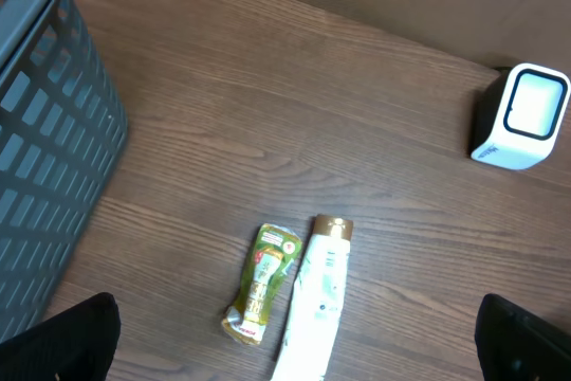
Relative to the gripper, how far over to the left or right is the white tube? No need to be exact.
Answer:
Just about 1 inch to the right.
so is the green packet left of the tool tip or what
Answer:
Yep
Teleop check — nudging the hand 3.7 inches forward, would it still be short of the white tube?
Answer:
Yep
How big is the sideways gap from the hand to the grey slatted basket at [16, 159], and which way? No need to be exact.
Answer:
Should be 8 inches to the left.
Along the gripper's pointing direction, would the grey slatted basket lie beyond a 2.6 inches advance?
Answer:
Yep
